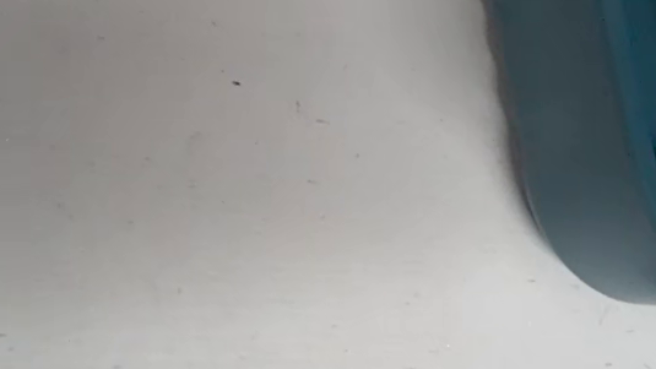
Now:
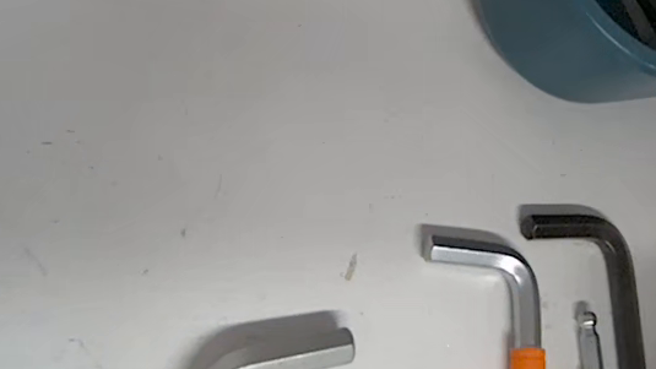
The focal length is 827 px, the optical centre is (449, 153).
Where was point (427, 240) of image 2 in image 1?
out of view
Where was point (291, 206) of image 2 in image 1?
out of view
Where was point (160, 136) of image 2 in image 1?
[121, 340]
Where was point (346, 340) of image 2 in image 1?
out of view
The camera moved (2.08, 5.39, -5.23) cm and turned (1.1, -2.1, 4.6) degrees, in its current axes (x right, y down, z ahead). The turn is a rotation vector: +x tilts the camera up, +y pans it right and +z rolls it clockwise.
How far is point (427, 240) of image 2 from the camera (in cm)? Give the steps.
In image 1: out of view, so can't triangulate
Depth by eye ≈ 26.7 cm
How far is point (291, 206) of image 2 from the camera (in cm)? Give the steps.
In image 1: out of view, so can't triangulate
Depth by eye ≈ 25.4 cm
